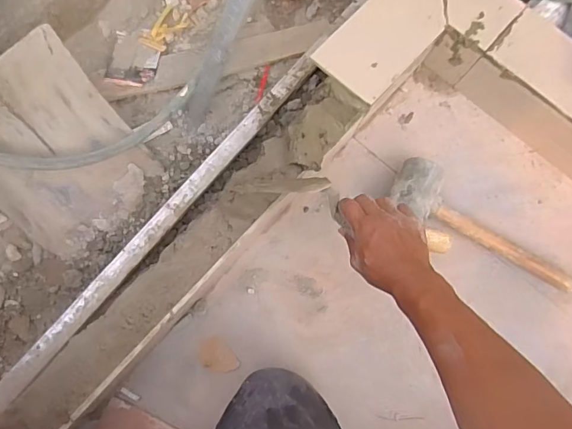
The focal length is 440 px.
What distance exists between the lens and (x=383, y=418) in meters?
0.66

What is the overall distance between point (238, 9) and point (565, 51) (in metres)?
0.48

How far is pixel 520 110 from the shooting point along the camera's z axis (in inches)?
29.86

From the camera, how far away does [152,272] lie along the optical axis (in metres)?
0.59

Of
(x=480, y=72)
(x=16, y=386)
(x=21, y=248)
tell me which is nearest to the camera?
(x=16, y=386)

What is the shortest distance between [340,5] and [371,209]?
1.815 ft

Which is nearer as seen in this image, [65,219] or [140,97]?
[65,219]

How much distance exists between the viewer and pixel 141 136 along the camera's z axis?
0.68m

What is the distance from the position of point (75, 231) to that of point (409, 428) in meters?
0.60

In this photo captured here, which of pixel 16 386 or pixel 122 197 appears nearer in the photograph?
pixel 16 386

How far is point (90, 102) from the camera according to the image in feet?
2.16

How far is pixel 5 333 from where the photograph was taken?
0.66 meters

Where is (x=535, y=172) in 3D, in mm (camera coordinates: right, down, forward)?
(404, -68, 789)

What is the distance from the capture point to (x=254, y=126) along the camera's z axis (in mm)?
783

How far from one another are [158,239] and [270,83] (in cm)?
36.2

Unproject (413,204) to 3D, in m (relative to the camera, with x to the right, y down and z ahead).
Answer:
(0.188, -0.014, 0.700)

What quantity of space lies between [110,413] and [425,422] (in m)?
0.45

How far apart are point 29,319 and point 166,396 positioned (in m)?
0.27

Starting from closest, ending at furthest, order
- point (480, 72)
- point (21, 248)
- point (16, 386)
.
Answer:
point (16, 386)
point (21, 248)
point (480, 72)

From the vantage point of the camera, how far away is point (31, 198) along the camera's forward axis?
0.67 m

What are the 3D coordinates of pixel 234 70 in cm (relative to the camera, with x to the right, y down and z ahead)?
(-10.1, -27.1, 83.8)

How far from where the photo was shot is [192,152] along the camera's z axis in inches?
30.97

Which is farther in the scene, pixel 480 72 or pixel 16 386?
pixel 480 72
